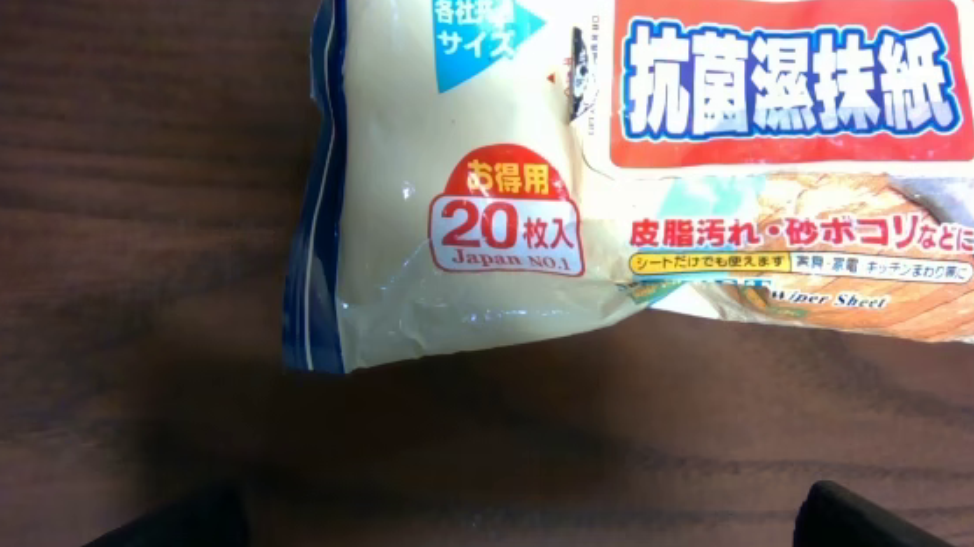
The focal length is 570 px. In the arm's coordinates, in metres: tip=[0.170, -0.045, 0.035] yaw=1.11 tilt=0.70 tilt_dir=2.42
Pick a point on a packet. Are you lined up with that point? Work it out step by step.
Packet: at (745, 158)
Where the gripper would land, going straight down: (470, 487)
Gap right in the picture ≈ 0.056 m
Gap up in the picture ≈ 0.076 m
Picture right, in the arm's axes = (cos(yaw), sin(yaw)) = (cos(1.11), sin(1.11)) = (0.445, 0.896)
Picture up, in the arm's axes = (-sin(yaw), cos(yaw)) = (-0.896, 0.445)
Move = gap right × picture right + gap up × picture up = 0.056 × (0.445, 0.896) + 0.076 × (-0.896, 0.445) = (-0.043, 0.084) m
Target = tip + move = (0.170, -0.045) + (-0.043, 0.084) = (0.127, 0.039) m
Distance to move = √((-0.043)² + 0.084²) = 0.094 m
Lined up (within 0.02 m)? 0.094 ≥ 0.02, so no
